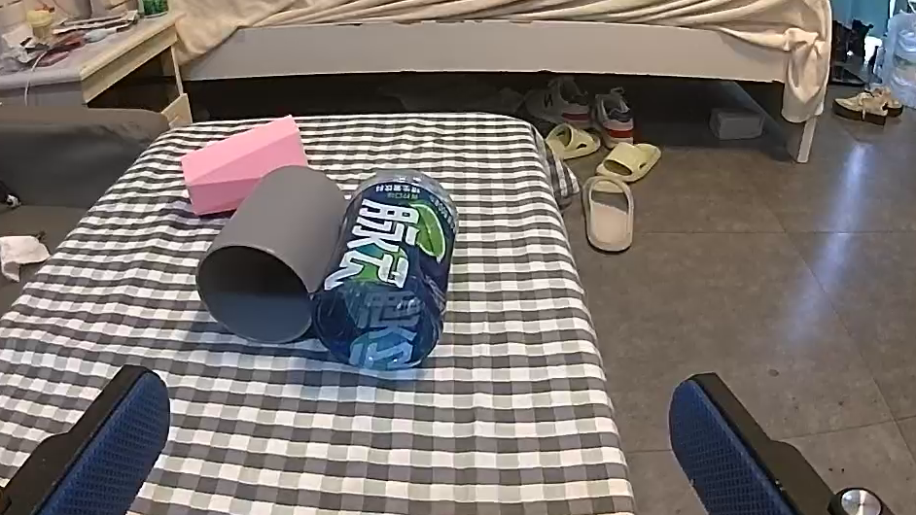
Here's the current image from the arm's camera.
the blue plastic bottle max extent	5 inches
camera range to the blue plastic bottle	11 inches
range to the pink block	17 inches
true distance the pink block at pixel (221, 171) to the blue plastic bottle at pixel (383, 290)	8 inches
